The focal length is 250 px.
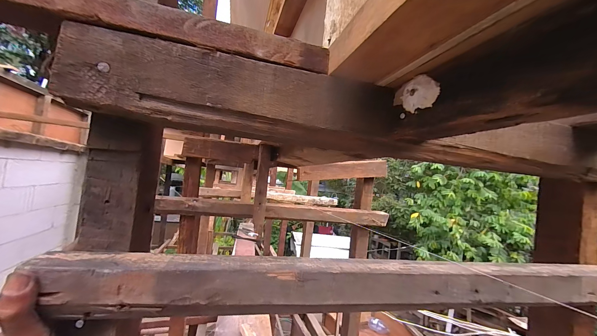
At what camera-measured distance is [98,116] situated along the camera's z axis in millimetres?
265

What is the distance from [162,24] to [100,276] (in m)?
0.235

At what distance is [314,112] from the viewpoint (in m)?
0.276

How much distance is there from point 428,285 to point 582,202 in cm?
37.4

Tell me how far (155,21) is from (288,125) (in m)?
0.155

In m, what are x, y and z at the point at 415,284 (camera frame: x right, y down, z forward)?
(0.138, 0.138, 0.301)

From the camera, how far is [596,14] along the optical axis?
0.136 meters

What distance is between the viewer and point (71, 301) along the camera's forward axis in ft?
0.725

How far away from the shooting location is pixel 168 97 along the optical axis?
24.1 centimetres

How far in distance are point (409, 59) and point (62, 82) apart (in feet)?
1.003

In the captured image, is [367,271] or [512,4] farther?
[367,271]

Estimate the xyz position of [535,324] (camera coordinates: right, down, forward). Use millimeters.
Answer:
(432, 285, 463)

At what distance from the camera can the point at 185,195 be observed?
901 mm

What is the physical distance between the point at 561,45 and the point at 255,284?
11.65 inches

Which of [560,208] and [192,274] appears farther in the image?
[560,208]

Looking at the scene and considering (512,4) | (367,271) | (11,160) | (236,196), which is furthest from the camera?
(11,160)

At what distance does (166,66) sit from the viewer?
0.239 meters

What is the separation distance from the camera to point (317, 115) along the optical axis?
277 millimetres

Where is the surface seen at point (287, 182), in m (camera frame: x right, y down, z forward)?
(-0.104, 0.141, 2.445)

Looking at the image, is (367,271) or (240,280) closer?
(240,280)

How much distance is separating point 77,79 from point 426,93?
31.9 centimetres

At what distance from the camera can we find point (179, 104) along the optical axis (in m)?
0.245

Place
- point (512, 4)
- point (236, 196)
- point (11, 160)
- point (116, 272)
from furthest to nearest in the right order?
point (11, 160) > point (236, 196) > point (116, 272) > point (512, 4)
